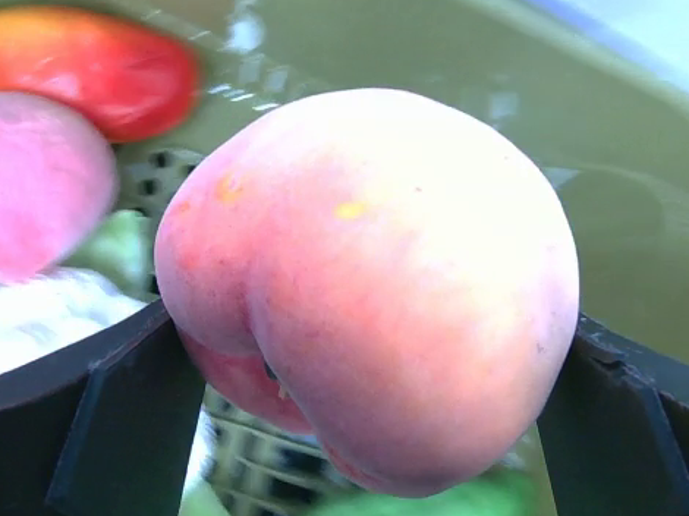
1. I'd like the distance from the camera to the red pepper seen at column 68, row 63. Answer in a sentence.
Relative to the camera, the red pepper seen at column 68, row 63 sits at a depth of 248mm.
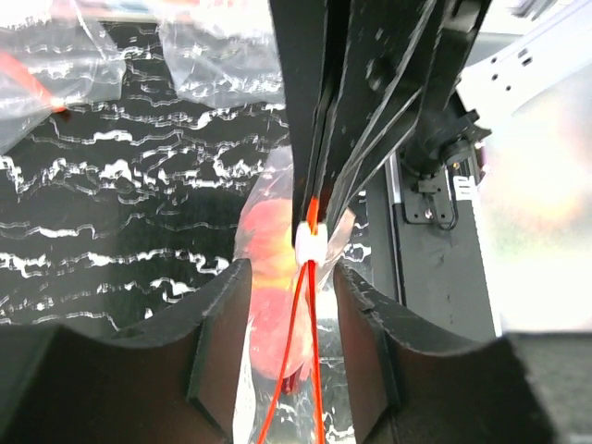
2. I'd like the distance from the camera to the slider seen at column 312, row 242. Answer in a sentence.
Relative to the camera, the slider seen at column 312, row 242 sits at a depth of 134mm.
